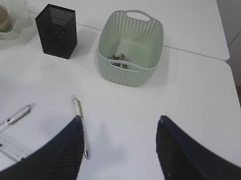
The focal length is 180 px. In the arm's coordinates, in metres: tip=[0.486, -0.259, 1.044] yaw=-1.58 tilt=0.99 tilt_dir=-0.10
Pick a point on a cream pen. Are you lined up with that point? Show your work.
Cream pen: pixel (78, 108)
Where the gripper would land, going straight down: (97, 171)
Gap right in the image ≈ -0.050 m
Gap up in the image ≈ 0.130 m
Image right, in the arm's axes = (cos(yaw), sin(yaw)) = (cos(-1.58), sin(-1.58)) = (-0.009, -1.000)
Image up, in the arm's axes = (-sin(yaw), cos(yaw)) = (1.000, -0.009)
Move = gap right * image right + gap up * image up = -0.050 * (-0.009, -1.000) + 0.130 * (1.000, -0.009) = (0.130, 0.049) m
Target = tip + move = (0.486, -0.259) + (0.130, 0.049) = (0.616, -0.210) m
Length of the move = sqrt(0.130^2 + 0.049^2) = 0.139 m
Lined up (within 0.02 m)? 0.139 >= 0.02, so no
